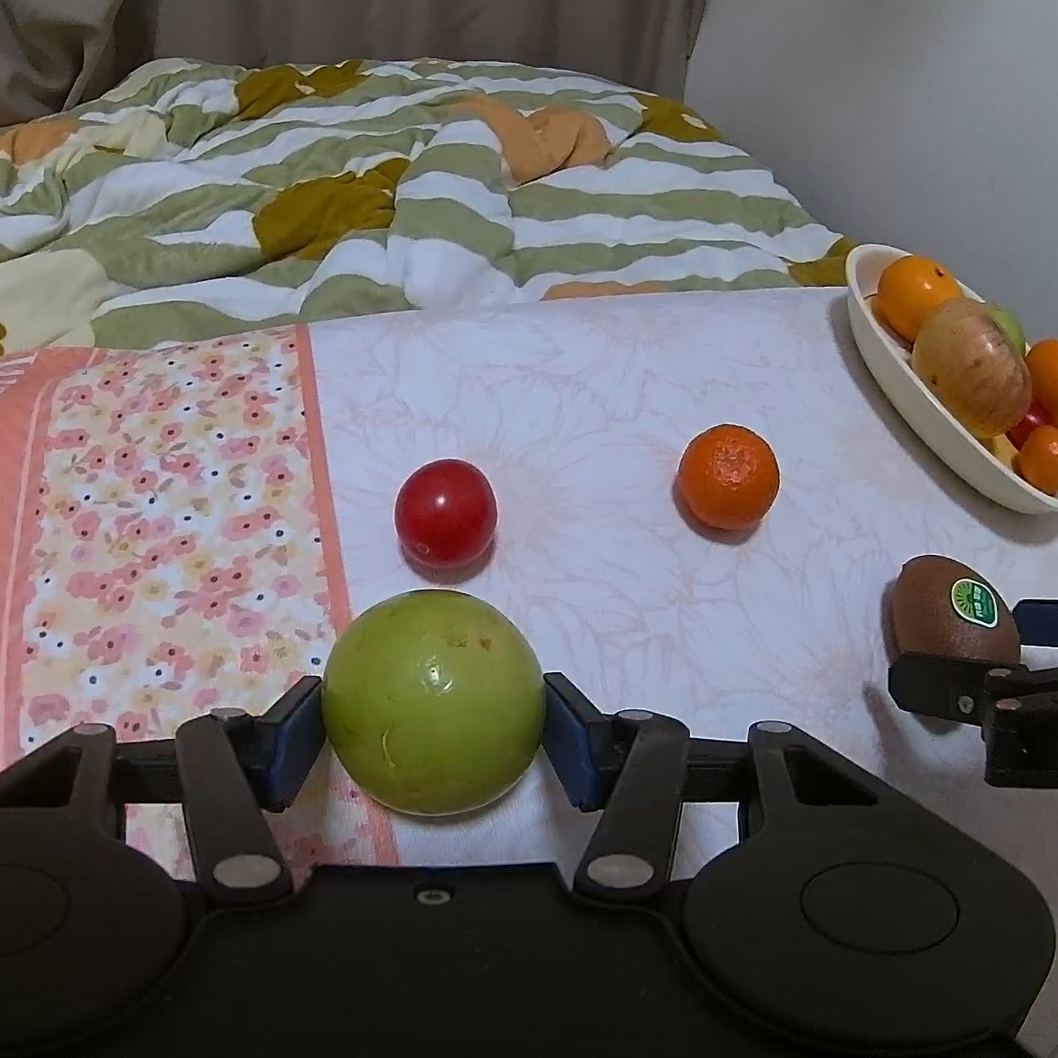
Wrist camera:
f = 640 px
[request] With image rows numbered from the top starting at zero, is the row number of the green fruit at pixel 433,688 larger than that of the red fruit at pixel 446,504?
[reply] yes
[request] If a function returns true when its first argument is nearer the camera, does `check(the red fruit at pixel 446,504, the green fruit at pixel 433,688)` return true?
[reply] no
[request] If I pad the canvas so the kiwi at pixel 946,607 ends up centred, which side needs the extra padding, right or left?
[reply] right
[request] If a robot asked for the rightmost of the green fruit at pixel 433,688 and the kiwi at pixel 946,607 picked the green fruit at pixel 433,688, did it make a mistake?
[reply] yes
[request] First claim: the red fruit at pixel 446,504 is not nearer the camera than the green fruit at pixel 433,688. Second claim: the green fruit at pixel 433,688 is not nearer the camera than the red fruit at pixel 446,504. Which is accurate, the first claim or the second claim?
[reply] the first claim
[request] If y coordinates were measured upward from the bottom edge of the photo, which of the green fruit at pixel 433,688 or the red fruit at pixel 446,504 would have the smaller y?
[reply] the green fruit
